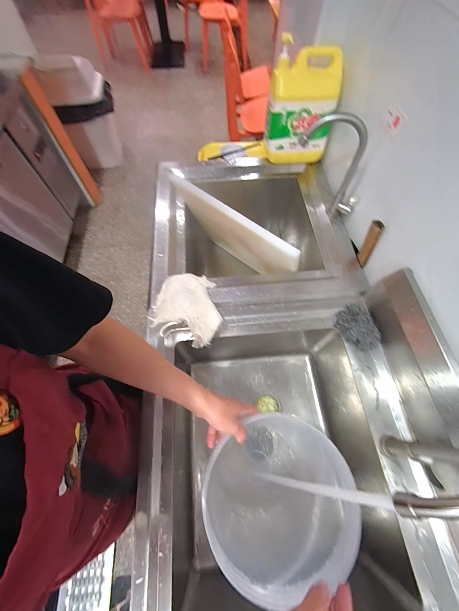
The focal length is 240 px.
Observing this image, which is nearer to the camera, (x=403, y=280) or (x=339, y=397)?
(x=403, y=280)

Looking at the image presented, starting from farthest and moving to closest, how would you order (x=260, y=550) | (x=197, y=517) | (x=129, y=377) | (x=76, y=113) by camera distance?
(x=76, y=113), (x=197, y=517), (x=260, y=550), (x=129, y=377)

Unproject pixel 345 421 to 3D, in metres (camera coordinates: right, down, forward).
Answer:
(0.304, 0.303, 0.636)

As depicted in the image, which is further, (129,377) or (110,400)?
(110,400)

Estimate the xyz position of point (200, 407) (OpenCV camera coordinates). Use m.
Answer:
(-0.047, 0.164, 0.392)

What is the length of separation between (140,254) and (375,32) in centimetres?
147.2

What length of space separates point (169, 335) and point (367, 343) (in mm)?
470

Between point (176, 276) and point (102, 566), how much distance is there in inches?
49.87

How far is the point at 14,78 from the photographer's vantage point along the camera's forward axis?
1.213 metres

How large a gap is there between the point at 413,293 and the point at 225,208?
475 millimetres

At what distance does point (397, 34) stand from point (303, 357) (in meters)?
0.838

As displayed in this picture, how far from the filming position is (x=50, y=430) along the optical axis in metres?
0.194

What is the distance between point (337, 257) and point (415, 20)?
0.502m

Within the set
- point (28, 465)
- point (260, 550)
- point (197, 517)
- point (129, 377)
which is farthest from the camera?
point (197, 517)

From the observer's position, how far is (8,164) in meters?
1.114

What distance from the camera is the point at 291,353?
0.811m

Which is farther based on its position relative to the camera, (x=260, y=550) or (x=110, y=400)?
(x=260, y=550)

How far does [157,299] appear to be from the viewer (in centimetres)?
61.9

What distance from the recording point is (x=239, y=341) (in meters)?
0.626

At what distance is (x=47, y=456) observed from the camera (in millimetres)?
183

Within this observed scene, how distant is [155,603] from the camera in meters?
0.390

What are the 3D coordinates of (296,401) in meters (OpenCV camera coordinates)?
(0.210, 0.303, 0.765)

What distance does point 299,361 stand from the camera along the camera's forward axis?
2.658ft
